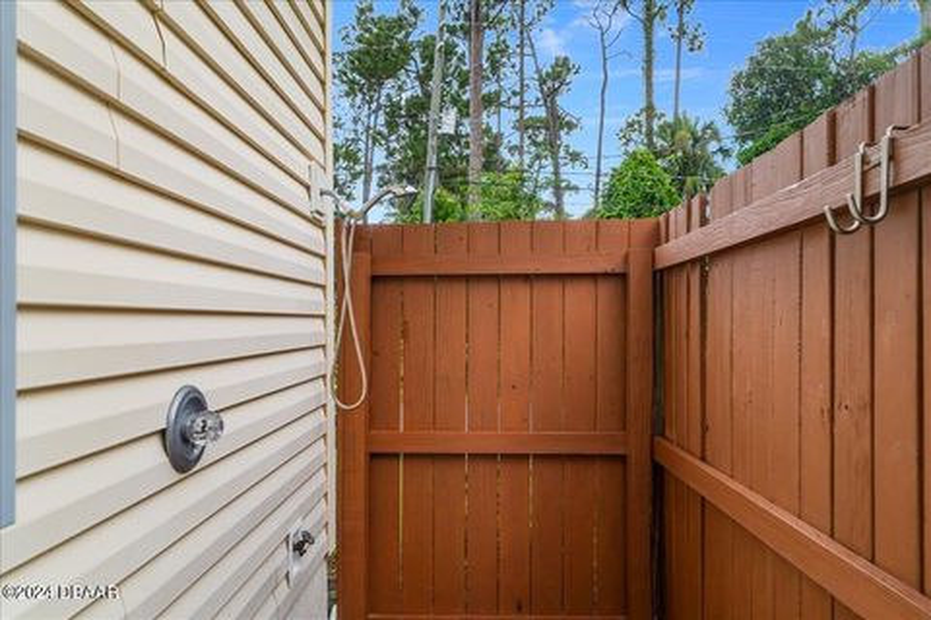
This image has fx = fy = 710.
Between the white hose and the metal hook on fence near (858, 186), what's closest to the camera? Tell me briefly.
The metal hook on fence, by the look of it.
